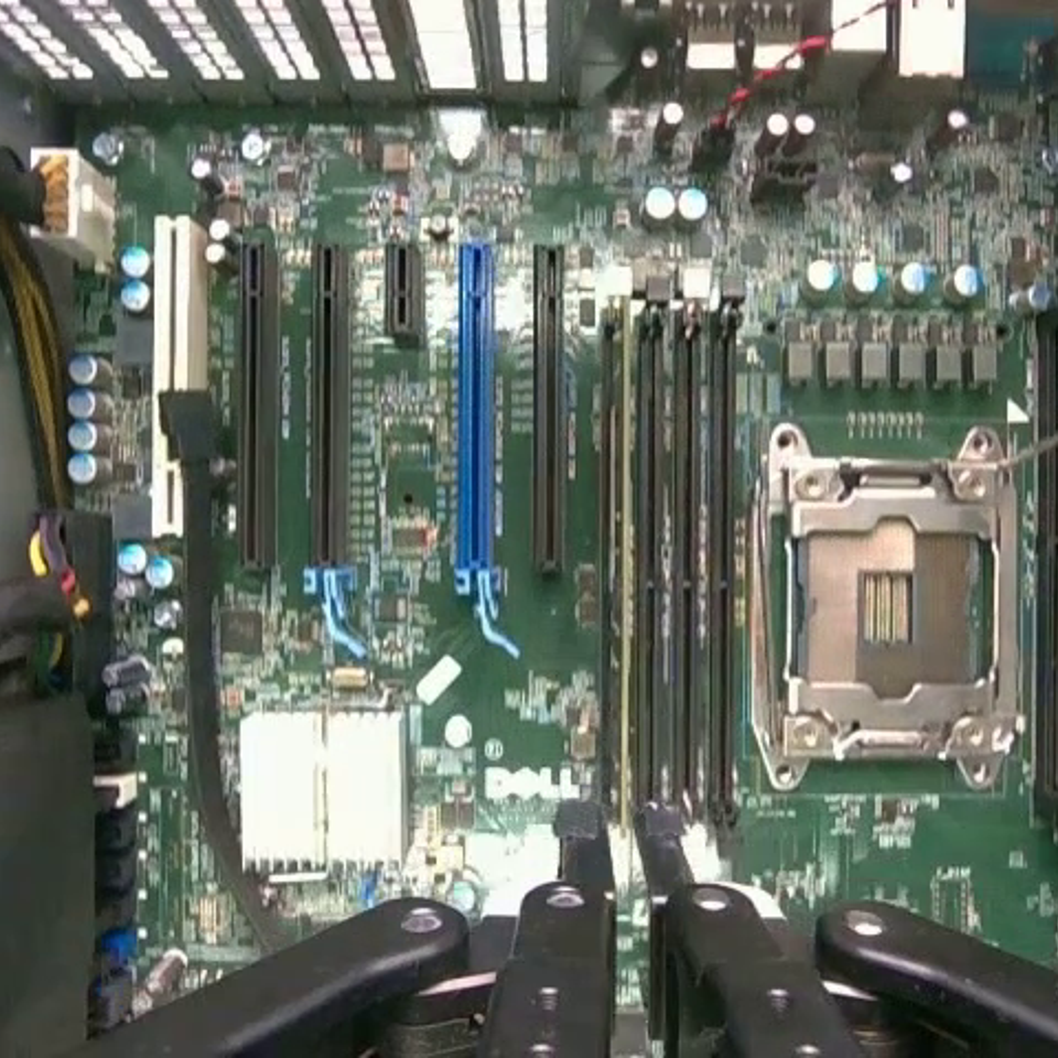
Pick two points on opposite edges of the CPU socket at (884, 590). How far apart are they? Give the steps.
Actual size ≈ 8.4 cm
Endpoints: (884, 461), (884, 759)
Size in the image = 759 − 461 = 298 px
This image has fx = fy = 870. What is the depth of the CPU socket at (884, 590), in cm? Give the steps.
Depth = focal length × actual size ÷ size in the image = 870 × 8.4 ÷ 298 = 24.5 cm
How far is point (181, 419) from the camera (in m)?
0.223
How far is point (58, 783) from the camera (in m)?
0.206
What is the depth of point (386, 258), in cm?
23.6
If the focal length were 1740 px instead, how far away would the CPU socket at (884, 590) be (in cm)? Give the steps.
Depth = focal length × actual size ÷ size in the image = 1740 × 8.4 ÷ 298 = 49.0 cm
